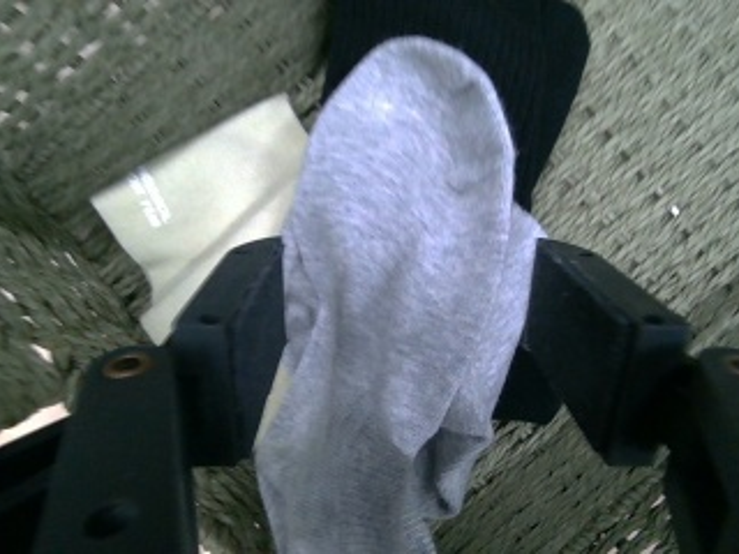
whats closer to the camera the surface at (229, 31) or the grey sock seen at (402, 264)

The nearer one is the grey sock seen at (402, 264).

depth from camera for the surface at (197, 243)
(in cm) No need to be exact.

About 17 cm from the camera.

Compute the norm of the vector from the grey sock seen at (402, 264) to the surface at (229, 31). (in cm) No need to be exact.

About 12 cm.

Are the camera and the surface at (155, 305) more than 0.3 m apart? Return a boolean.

False

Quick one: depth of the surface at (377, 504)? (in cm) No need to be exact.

The surface at (377, 504) sits about 12 cm away.

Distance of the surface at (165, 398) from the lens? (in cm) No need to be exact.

I'd say 7 cm.

